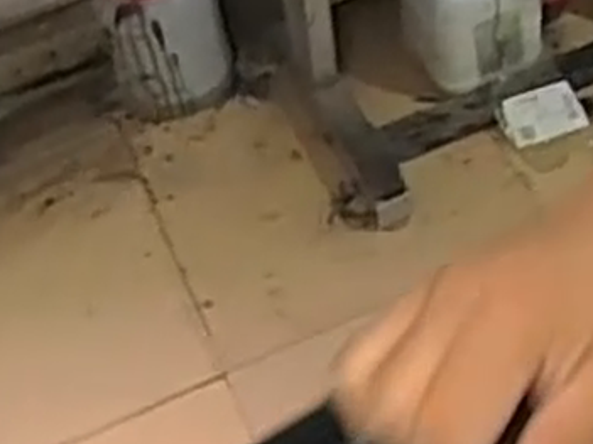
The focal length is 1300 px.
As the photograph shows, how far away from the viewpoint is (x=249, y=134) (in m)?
1.924

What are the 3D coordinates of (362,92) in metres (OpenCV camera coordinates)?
(0.098, -0.194, 1.924)

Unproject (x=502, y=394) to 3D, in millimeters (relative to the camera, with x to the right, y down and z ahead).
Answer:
(60, 50, 380)

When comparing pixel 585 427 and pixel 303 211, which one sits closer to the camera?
pixel 585 427

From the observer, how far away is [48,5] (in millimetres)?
1961

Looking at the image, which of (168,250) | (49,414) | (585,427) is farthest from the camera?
(168,250)

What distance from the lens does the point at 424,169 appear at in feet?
6.086

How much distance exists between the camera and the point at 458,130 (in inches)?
74.53

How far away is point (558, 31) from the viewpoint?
1.955m

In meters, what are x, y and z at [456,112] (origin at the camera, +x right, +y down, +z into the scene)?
(0.237, -0.162, 1.903)

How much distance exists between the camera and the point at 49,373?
1734 millimetres

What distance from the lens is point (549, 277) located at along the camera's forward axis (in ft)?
1.270

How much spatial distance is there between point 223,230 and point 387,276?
251 mm

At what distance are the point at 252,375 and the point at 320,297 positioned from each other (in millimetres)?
144

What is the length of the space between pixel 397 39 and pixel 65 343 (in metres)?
0.649

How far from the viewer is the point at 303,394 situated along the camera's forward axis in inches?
67.94

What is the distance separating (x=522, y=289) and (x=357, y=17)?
5.179ft

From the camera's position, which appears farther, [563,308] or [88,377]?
[88,377]

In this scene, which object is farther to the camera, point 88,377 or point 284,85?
point 284,85

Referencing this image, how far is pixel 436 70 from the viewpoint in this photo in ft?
6.250

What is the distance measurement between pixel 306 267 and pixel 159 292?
0.673ft

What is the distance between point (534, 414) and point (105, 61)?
1.770m

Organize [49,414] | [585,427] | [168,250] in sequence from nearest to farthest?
[585,427] < [49,414] < [168,250]
